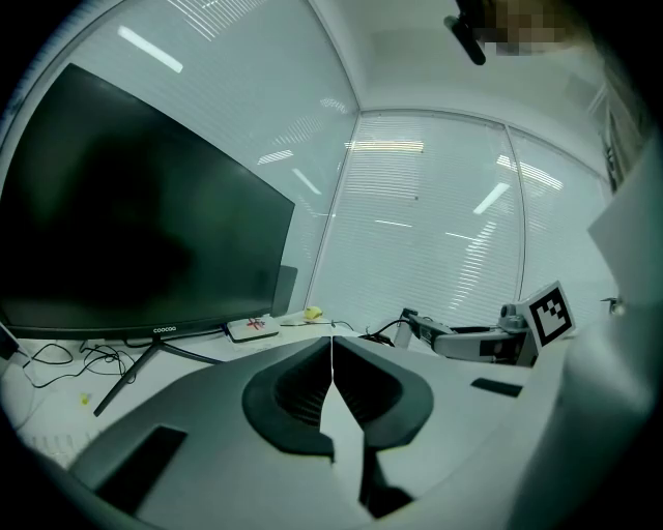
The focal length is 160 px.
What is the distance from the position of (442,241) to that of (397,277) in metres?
0.31

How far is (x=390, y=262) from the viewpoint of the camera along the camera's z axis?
2.667ft

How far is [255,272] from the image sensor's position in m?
0.39

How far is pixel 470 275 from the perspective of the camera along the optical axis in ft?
2.09

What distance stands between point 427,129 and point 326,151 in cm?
74.5

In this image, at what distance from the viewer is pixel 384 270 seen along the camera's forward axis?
0.82 metres

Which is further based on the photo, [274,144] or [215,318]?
[274,144]

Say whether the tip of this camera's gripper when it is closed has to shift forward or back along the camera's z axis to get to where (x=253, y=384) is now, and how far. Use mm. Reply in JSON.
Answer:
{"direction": "back", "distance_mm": 63}

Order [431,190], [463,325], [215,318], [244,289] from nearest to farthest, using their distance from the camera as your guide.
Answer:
[215,318], [244,289], [463,325], [431,190]

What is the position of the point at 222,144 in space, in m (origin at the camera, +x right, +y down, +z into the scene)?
(-0.312, -0.344, 0.329)

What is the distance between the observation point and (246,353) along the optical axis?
37.4cm

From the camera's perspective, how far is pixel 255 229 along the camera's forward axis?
36.4cm

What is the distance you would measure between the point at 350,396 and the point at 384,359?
3.9 centimetres

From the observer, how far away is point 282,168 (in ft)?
1.82

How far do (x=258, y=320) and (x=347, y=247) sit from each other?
24.67 inches

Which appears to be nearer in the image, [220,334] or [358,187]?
[220,334]

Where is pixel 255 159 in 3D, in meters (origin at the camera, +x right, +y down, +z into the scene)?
(-0.256, -0.353, 0.443)

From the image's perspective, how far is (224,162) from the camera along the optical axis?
0.24m

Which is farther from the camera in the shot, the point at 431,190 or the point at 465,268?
the point at 431,190

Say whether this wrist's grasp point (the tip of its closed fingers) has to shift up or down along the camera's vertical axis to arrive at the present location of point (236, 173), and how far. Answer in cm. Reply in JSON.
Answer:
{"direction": "up", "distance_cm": 24.7}

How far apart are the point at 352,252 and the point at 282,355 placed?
0.85 m

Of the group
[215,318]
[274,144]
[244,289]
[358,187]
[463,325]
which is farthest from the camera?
[358,187]

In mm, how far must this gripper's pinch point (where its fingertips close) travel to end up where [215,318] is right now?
338

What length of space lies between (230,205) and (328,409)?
488 millimetres

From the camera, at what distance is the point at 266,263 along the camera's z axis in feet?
1.40

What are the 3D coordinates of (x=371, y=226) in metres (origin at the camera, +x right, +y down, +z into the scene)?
(0.233, -0.218, 0.873)

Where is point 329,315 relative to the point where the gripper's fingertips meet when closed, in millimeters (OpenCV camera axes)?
(-15, 258, 807)
